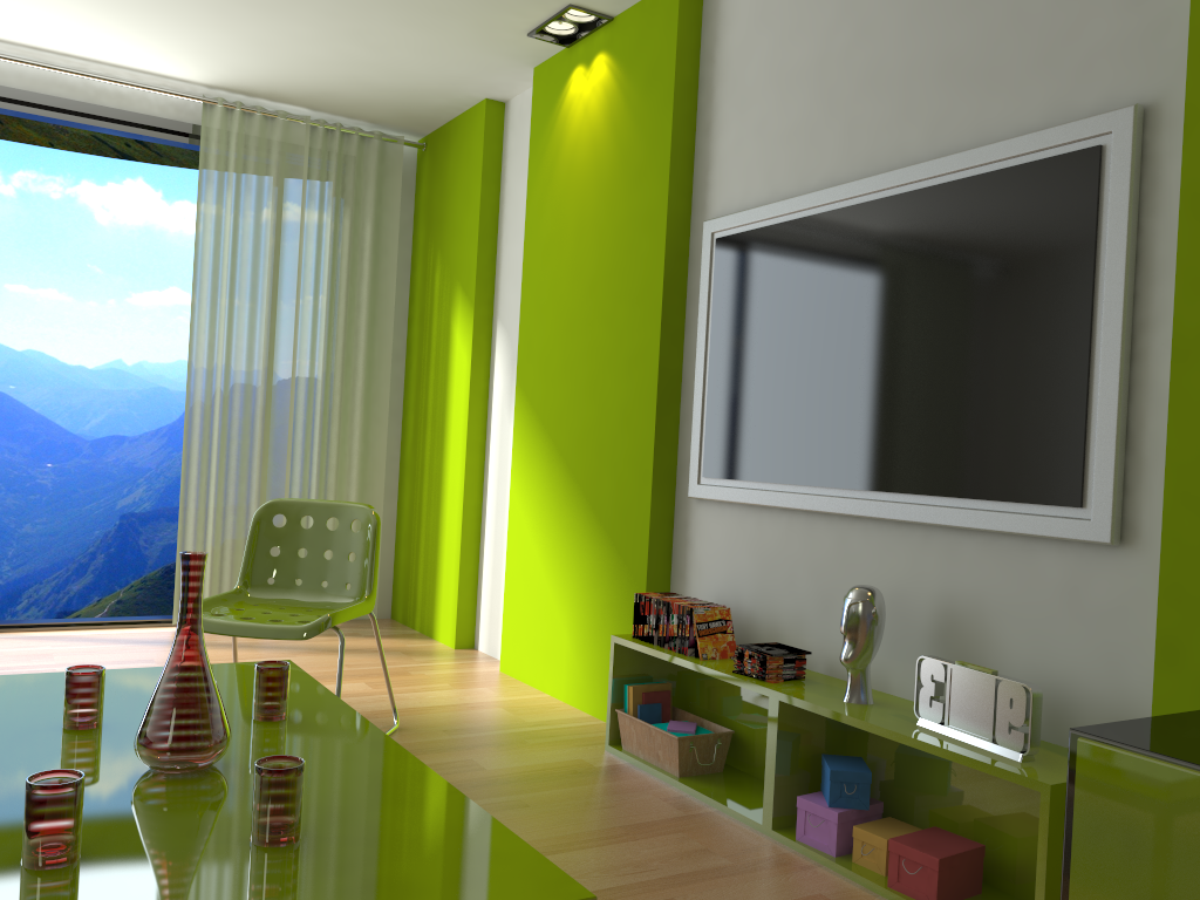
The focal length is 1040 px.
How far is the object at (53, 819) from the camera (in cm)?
148.8
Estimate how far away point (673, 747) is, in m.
3.205
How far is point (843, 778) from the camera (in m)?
2.583
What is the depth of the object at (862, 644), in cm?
264.8
